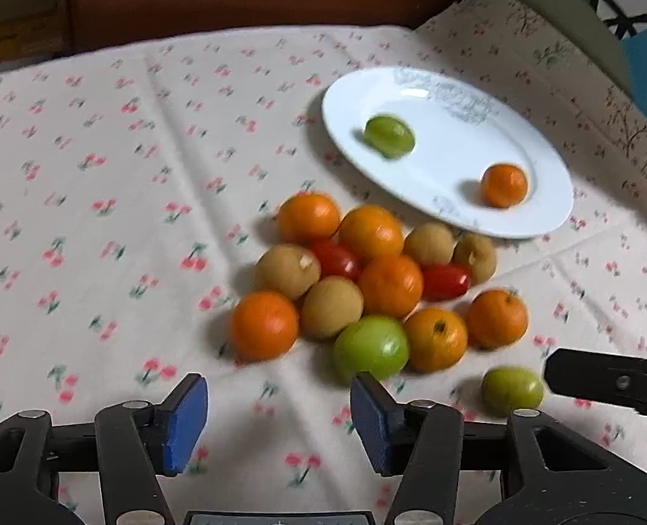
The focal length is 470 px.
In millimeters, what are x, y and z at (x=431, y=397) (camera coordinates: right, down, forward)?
(51, 62, 210)

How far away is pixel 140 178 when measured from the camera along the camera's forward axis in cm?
26.8

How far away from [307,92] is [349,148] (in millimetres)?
97

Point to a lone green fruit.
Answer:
(511, 390)

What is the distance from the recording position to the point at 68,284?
0.21 metres

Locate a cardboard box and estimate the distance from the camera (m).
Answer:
(7, 3), 0.410 m

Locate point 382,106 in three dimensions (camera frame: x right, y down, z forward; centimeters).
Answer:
(4.8, -12.5, 36.4)

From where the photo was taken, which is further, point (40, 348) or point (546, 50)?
point (546, 50)

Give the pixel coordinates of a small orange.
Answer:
(504,186)

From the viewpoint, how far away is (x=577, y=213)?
1.090 feet

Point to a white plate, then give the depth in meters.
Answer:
(443,193), 0.305 meters

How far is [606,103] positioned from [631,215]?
104 mm

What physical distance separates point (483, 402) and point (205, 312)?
141 mm

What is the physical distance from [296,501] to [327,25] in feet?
1.53

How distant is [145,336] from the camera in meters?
0.20

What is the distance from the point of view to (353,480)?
0.18m

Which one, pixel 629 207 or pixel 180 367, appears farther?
pixel 629 207

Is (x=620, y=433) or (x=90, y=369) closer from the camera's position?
(x=90, y=369)

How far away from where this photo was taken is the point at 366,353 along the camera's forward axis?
196 mm

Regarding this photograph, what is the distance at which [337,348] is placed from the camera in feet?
0.66

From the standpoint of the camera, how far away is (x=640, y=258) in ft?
1.05
